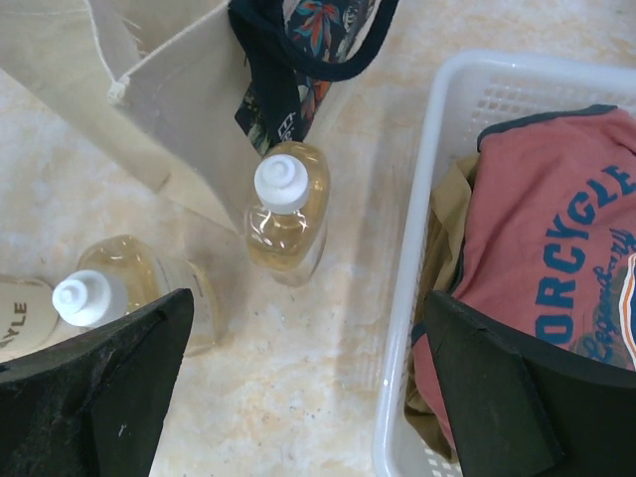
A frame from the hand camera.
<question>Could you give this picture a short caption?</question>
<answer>Capped bottles between a bag and a laundry basket</answer>
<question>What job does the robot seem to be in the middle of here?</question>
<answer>Sorting or packing household items</answer>
<question>Can you measure the point at (52, 22) to the spot near (298, 55) in mm? Use a full sentence.</question>
<answer>The point at (52, 22) and the spot near (298, 55) are 128 mm apart.</answer>
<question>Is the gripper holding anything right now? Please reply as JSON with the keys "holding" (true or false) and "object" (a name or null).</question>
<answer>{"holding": false, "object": null}</answer>
<question>What depth would a depth sensor at the camera report for the white tub near (422, 179) in mm? Use a full sentence.</question>
<answer>The white tub near (422, 179) appears at a camera distance of 292 mm.</answer>
<question>Which is closest to the camera between the point at (52, 22) and the point at (493, 161)? Use a full sentence.</question>
<answer>Depth-wise, of the point at (52, 22) and the point at (493, 161), the nearer is the point at (52, 22).</answer>
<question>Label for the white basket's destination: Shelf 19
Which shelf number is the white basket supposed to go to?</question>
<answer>Shelf 19</answer>
<question>Could you estimate how far the red shirt near (556, 238) is from the camera in mm? Use a full sentence.</question>
<answer>The camera sees the red shirt near (556, 238) at a depth of 265 mm.</answer>
